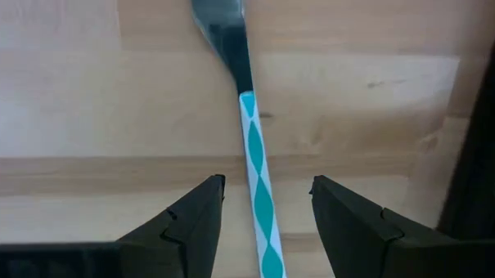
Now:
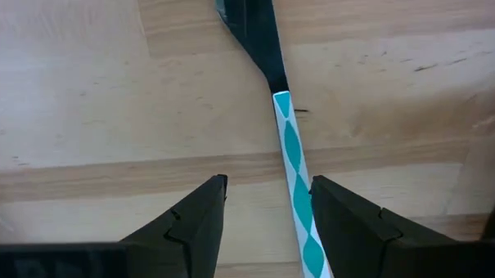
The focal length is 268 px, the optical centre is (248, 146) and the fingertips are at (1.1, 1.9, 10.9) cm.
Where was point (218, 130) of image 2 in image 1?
[182, 129]
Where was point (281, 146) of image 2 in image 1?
[245, 149]
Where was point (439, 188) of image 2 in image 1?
[389, 200]
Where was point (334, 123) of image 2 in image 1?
[295, 130]
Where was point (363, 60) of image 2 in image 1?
[323, 72]
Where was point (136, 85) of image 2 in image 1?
[103, 76]
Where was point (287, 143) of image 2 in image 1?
[251, 145]
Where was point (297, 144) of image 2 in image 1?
[260, 147]
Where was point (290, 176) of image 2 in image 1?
[252, 181]
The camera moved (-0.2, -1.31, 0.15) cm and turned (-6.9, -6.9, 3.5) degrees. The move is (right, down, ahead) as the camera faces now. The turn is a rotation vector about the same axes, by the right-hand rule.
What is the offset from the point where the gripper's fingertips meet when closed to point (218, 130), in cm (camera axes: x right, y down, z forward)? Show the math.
Match in image 1: (182, 129)
Lens distortion: small
With the camera's turn undone = (182, 129) rotated by (6.9, 6.9, -3.5) degrees = (213, 100)
Shift in y = 100 − 130 = -30 px
Pixels from centre = 100 − 146 = -46 px
Depth = (focal length × move down − pixels from centre × move ahead) ÷ shift = (268 × (-1.31) − (-46) × 0.15) ÷ (-30) = (-351.08 − (-6.9)) ÷ (-30) = -344.18 ÷ (-30) = 11.5 cm
Right of the camera = (x − centre x) × depth ÷ focal length = (218 − 248) × 11.5 ÷ 268 = -1.3 cm
Down from the camera = (y − centre y) × depth ÷ focal length = (130 − 146) × 11.5 ÷ 268 = -0.7 cm
Offset = (right, down, depth) − fingertips = (-1.3, -0.7, 11.5) − (1.1, 1.9, 10.9) = (-2.4, -2.6, 0.6) cm
Between the fingers? no
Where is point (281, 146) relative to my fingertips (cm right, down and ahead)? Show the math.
Match in image 1: (245, 149)
Lens distortion: small
With the camera's turn undone = (245, 149) rotated by (6.9, 6.9, -3.5) degrees = (277, 116)
Shift in y = 116 − 146 = -30 px
Pixels from centre = 116 − 146 = -30 px
Depth = (focal length × move down − pixels from centre × move ahead) ÷ shift = (268 × (-1.31) − (-30) × 0.15) ÷ (-30) = (-351.08 − (-4.5)) ÷ (-30) = -346.58 ÷ (-30) = 11.6 cm
Right of the camera = (x − centre x) × depth ÷ focal length = (281 − 248) × 11.6 ÷ 268 = 1.4 cm
Down from the camera = (y − centre y) × depth ÷ focal length = (146 − 146) × 11.6 ÷ 268 = 0.0 cm
Offset = (right, down, depth) − fingertips = (1.4, 0.0, 11.6) − (1.1, 1.9, 10.9) = (0.3, -1.9, 0.7) cm
Between the fingers? maybe
